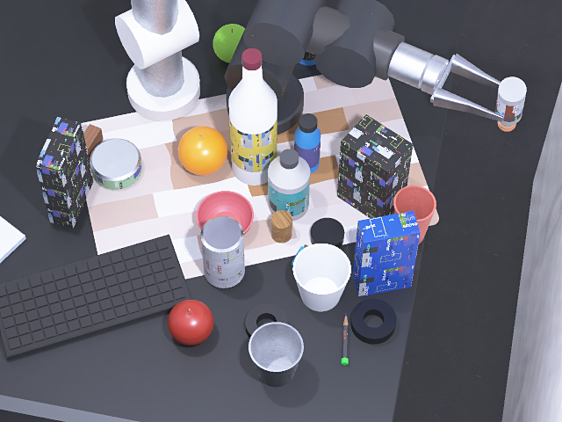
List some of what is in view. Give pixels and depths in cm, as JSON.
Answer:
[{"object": "box", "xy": [64, 171], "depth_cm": 218.9}]

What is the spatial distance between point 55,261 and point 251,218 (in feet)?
1.061

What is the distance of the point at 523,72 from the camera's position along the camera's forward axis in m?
3.455

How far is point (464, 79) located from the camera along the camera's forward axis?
11.298 feet

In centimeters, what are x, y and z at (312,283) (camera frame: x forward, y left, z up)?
(225.6, -5.0, -11.6)

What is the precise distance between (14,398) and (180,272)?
438mm

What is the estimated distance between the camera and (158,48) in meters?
2.271

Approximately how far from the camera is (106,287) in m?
2.239

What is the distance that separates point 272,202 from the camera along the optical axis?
7.525 ft

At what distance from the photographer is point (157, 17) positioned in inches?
87.52

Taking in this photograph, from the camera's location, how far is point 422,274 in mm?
3160

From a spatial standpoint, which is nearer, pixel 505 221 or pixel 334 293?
pixel 334 293

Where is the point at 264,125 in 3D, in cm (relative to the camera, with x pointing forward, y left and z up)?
(221.6, 2.5, 13.4)

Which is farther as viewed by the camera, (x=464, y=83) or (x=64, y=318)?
(x=464, y=83)

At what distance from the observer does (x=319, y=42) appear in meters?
2.219

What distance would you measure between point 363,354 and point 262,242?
25.7 cm

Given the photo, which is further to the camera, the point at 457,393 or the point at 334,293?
the point at 457,393

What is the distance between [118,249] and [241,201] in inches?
8.40
